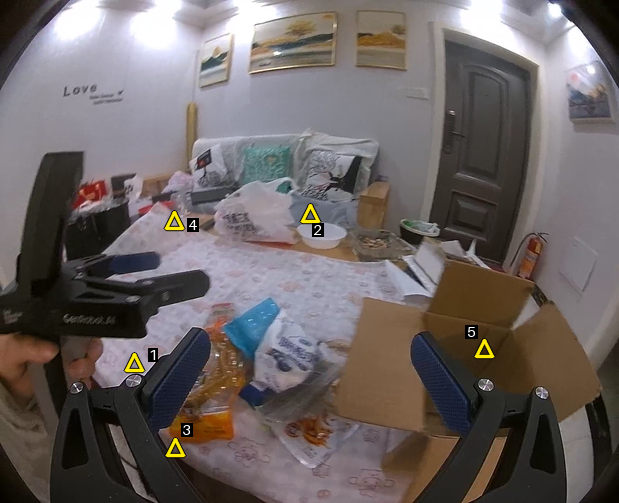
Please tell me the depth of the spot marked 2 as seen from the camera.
approximately 137.0 cm
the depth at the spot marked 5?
approximately 23.5 cm
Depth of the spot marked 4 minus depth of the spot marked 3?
approximately 46.5 cm
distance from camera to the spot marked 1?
approximately 26.3 cm
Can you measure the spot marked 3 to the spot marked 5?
approximately 39.6 cm
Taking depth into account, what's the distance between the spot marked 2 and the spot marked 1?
approximately 122.3 cm
